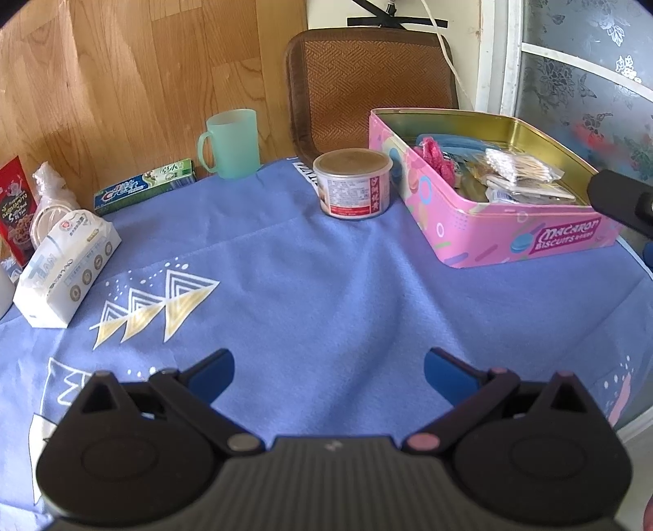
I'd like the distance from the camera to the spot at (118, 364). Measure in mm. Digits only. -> 198
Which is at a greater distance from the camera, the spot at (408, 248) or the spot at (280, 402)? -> spot at (408, 248)
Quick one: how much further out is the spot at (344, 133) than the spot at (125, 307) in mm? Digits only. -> 273
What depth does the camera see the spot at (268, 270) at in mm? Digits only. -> 272
